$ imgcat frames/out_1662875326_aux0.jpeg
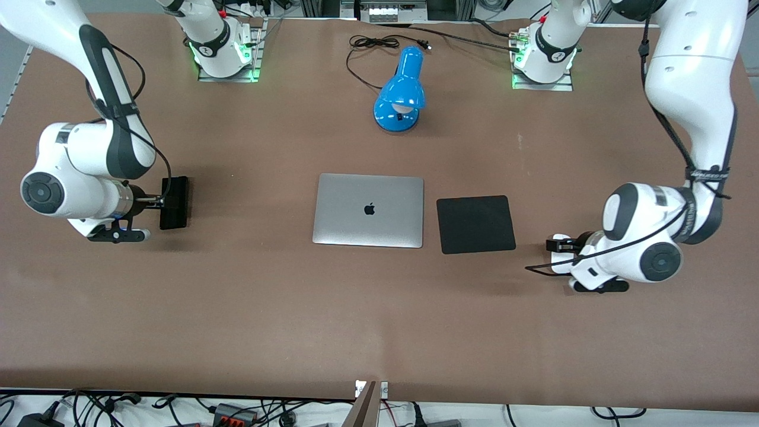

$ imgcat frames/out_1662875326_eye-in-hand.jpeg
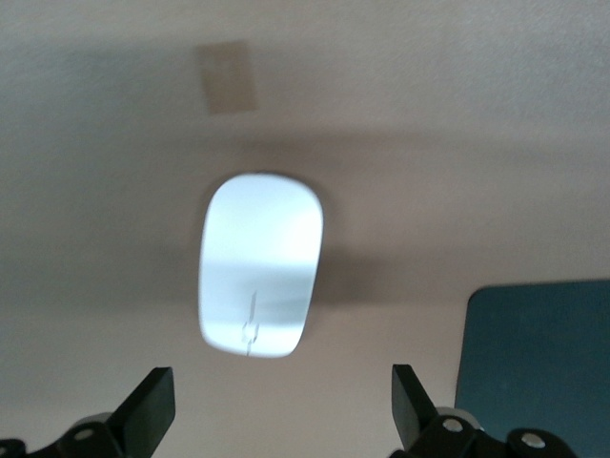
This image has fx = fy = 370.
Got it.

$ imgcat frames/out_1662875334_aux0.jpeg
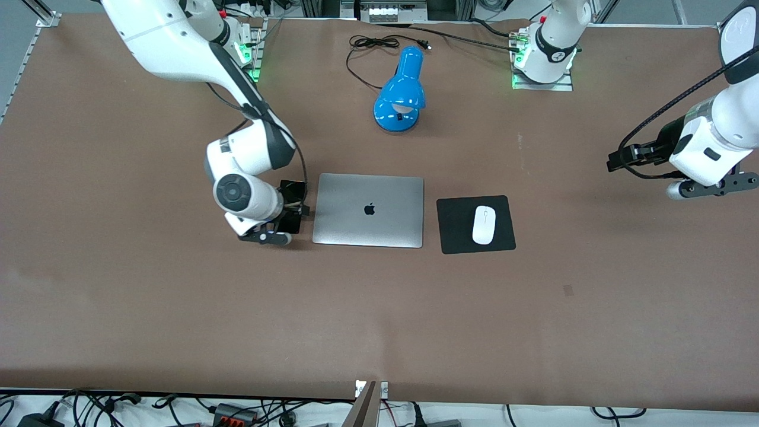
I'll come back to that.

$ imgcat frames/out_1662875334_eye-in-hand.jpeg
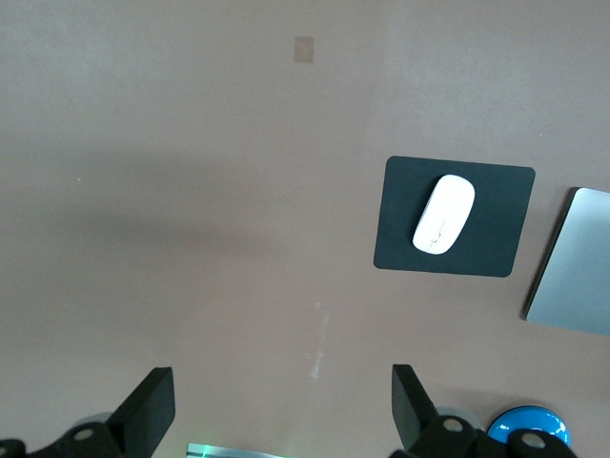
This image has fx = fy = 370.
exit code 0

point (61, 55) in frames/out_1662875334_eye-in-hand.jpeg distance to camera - 459 millimeters
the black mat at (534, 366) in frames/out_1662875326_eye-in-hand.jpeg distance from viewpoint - 240 millimeters
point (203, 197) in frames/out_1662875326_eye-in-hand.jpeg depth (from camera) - 197 millimeters
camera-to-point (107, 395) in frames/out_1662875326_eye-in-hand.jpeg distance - 261 millimeters
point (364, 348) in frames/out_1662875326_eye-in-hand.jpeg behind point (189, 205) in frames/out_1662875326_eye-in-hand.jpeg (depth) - 39 millimeters
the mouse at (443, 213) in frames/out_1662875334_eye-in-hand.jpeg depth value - 496 millimeters
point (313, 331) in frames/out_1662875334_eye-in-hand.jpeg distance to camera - 570 millimeters
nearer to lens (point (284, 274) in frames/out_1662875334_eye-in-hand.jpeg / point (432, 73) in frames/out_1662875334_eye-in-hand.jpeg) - Point (432, 73) in frames/out_1662875334_eye-in-hand.jpeg
